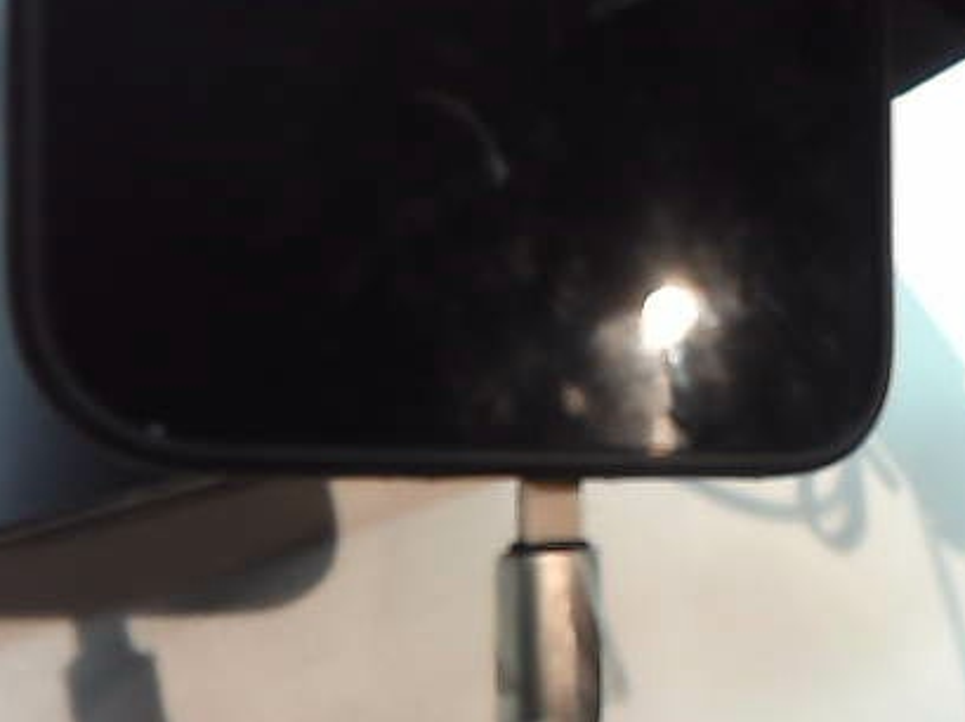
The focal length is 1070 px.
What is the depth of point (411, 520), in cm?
18.6
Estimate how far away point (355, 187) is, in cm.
9.1
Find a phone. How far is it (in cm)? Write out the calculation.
Pixel: (447, 178)
Endpoints: (8, 197), (890, 197)
Size in pixels = 890 - 8 = 882 px
Actual size: about 8.0 cm
Distance from the camera = focal length * actual size / size in pixels = 1070 * 8.0 / 882 = 9.7 cm
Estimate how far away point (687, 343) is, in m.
0.100
